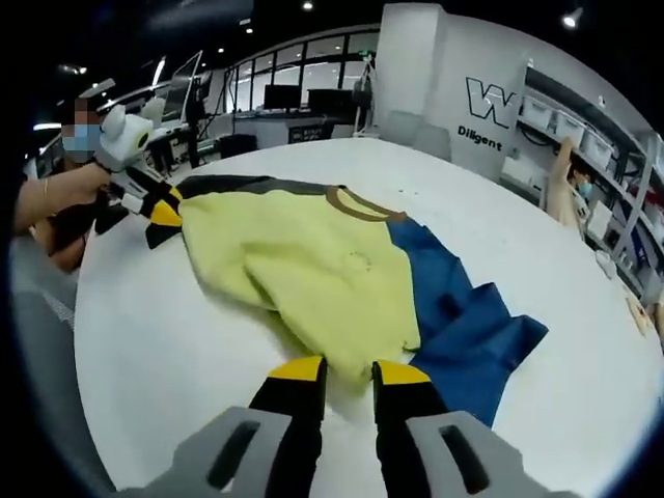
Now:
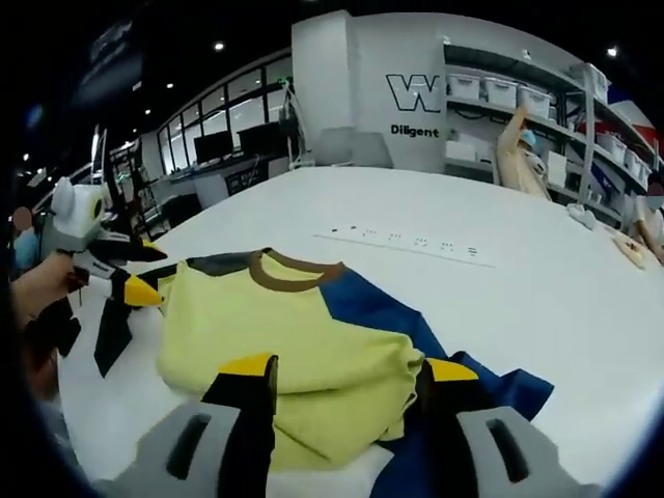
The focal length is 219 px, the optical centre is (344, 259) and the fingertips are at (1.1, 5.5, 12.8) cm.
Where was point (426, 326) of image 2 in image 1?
[462, 269]
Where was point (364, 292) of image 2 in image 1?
[420, 235]
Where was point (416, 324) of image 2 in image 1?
[454, 265]
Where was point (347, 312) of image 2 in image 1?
[405, 243]
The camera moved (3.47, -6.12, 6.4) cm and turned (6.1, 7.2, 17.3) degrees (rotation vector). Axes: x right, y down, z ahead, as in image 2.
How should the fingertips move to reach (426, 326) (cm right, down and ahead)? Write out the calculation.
Same point in image 1: (462, 269)
Lens distortion: too large to triangulate
Estimated depth ≈ 18.7 cm
Right of the camera ≈ 7.7 cm
Down from the camera ≈ 6.2 cm
From the fingertips = (right, down, depth) − fingertips = (7.7, 6.2, 18.7) − (1.1, 5.5, 12.8) = (6.6, 0.7, 5.9) cm
Is that point where the fingertips would close? no
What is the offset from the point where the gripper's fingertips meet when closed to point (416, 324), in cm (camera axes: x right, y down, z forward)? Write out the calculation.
Same point in image 1: (454, 265)
Lens distortion: too large to triangulate
Estimated depth ≈ 19.2 cm
Right of the camera ≈ 6.8 cm
Down from the camera ≈ 6.0 cm
From the fingertips = (right, down, depth) − fingertips = (6.8, 6.0, 19.2) − (1.1, 5.5, 12.8) = (5.7, 0.5, 6.4) cm
Is that point where the fingertips would close? no
